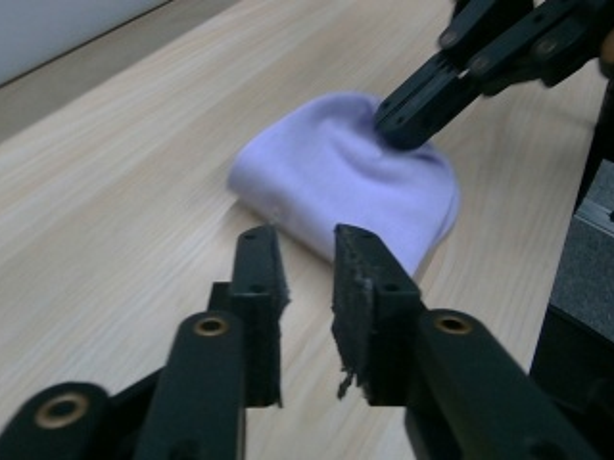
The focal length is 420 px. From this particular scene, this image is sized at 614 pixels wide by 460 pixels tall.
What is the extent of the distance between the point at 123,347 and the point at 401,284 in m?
0.11

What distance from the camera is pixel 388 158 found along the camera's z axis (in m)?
0.20

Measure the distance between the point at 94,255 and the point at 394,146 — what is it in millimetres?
139

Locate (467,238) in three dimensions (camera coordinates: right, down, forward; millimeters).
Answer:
(79, 4, 214)

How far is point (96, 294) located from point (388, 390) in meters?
0.12

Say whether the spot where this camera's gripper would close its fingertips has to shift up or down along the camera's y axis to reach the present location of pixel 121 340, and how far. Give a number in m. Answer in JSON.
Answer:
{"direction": "down", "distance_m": 0.032}

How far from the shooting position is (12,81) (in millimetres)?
196

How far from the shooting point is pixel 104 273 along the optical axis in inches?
6.10

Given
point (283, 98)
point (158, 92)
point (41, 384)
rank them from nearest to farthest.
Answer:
point (41, 384) < point (158, 92) < point (283, 98)

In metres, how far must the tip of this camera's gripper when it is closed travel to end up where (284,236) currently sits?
0.07

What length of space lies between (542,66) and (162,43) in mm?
197

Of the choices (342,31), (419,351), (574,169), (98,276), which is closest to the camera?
(419,351)

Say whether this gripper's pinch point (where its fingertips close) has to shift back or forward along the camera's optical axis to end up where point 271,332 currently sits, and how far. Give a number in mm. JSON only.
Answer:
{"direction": "back", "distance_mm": 34}

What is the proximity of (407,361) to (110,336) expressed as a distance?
110 millimetres

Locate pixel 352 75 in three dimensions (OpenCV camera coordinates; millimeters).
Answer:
(28, -99, 270)

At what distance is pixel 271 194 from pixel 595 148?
0.24m

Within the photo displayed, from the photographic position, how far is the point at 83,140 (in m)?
0.19

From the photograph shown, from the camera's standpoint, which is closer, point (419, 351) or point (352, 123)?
point (419, 351)

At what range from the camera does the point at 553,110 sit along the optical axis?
305 millimetres

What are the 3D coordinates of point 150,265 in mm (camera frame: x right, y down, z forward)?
(-63, 14, 162)

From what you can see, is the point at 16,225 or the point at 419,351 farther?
the point at 16,225

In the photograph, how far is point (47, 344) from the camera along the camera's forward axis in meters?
0.14

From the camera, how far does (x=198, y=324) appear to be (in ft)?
0.23

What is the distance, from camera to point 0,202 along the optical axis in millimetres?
159

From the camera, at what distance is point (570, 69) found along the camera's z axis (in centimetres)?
16.0

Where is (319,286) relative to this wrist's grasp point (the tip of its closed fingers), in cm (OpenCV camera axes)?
(0.5, 1.6, 6.3)

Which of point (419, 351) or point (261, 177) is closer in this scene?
point (419, 351)
